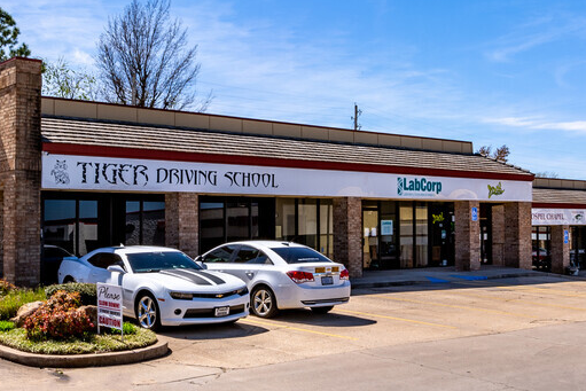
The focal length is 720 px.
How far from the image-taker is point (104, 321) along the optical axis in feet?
35.6

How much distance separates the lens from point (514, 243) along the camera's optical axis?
98.2 ft

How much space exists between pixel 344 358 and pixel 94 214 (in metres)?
10.9

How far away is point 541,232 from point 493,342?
76.4 ft

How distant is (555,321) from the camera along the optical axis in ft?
51.5

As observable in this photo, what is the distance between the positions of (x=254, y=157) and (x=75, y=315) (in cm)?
1102

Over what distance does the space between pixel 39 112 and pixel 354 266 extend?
11734 millimetres

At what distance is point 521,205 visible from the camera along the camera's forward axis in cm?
2984

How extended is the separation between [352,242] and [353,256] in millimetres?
452

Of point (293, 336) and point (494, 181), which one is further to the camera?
point (494, 181)

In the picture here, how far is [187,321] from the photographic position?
483 inches

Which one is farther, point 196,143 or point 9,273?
point 196,143

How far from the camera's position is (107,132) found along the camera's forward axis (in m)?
19.0

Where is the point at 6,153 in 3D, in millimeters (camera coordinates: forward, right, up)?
(16153, -6600, 978)

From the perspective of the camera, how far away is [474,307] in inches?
701

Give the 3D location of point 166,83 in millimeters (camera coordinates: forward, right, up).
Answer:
(42921, -7584, 6754)

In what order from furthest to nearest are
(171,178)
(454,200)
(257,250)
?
(454,200) → (171,178) → (257,250)

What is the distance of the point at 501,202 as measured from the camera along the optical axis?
29.7 m

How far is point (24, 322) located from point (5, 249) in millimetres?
5818

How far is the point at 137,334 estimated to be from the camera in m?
11.2

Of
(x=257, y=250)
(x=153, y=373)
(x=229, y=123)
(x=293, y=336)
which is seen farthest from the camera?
(x=229, y=123)

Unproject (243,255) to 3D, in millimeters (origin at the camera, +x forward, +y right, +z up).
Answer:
(15597, -1074, -1292)

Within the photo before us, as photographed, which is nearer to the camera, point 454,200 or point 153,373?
point 153,373
